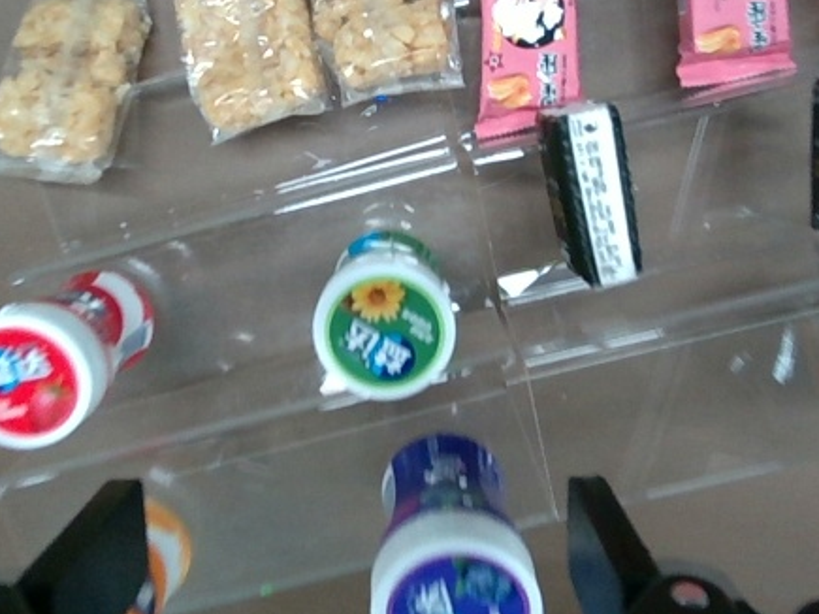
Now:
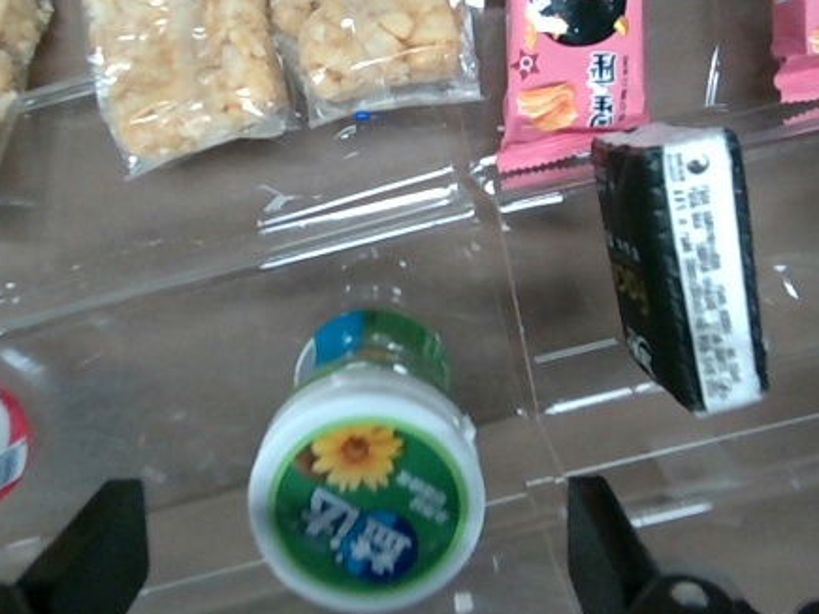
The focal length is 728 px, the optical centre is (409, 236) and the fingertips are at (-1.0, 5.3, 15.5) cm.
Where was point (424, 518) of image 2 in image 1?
[418, 339]
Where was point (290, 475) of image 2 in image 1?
[338, 312]
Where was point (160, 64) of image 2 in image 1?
[235, 63]
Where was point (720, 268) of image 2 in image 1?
[606, 193]
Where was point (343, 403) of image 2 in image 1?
[368, 269]
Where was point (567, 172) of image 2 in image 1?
[525, 137]
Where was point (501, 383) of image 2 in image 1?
[477, 283]
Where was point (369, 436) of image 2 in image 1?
[385, 288]
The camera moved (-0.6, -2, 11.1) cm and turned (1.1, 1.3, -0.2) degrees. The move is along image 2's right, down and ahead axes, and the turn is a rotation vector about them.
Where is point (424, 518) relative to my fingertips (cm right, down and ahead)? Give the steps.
Match in image 1: (418, 339)
Lens distortion: small
Corrected for the turn = (418, 339) rotated by (-1.1, -1.3, 0.2) degrees = (401, 353)
Parallax in y = 353 - 518 = -165 px
Pixels from centre = 353 - 236 = 117 px
Depth = (focal length * move down - pixels from centre * move ahead) / parallax = (728 * (-2) - 117 * 11.1) / (-165) = (-1456 - 1298.7) / (-165) = -2754.7 / (-165) = 16.7 cm
Right of the camera = (x - centre x) * depth / focal length = (424 - 409) * 16.7 / 728 = 0.3 cm
Down from the camera = (y - centre y) * depth / focal length = (518 - 236) * 16.7 / 728 = 6.5 cm
From the fingertips = (right, down, depth) - fingertips = (0.3, 6.5, 16.7) - (-1.0, 5.3, 15.5) = (1.3, 1.2, 1.2) cm
Between the fingers? maybe
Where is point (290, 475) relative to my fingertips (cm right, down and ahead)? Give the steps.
Match in image 1: (338, 312)
Lens distortion: small
Corrected for the turn = (338, 312) rotated by (-1.1, -1.3, 0.2) degrees = (321, 326)
Parallax in y = 326 - 475 = -149 px
Pixels from centre = 326 - 236 = 90 px
Depth = (focal length * move down - pixels from centre * move ahead) / parallax = (728 * (-2) - 90 * 11.1) / (-149) = (-1456 - 999) / (-149) = -2455 / (-149) = 16.5 cm
Right of the camera = (x - centre x) * depth / focal length = (290 - 409) * 16.5 / 728 = -2.7 cm
Down from the camera = (y - centre y) * depth / focal length = (475 - 236) * 16.5 / 728 = 5.4 cm
From the fingertips = (right, down, depth) - fingertips = (-2.7, 5.4, 16.5) - (-1.0, 5.3, 15.5) = (-1.7, 0.1, 1.0) cm
Between the fingers? maybe
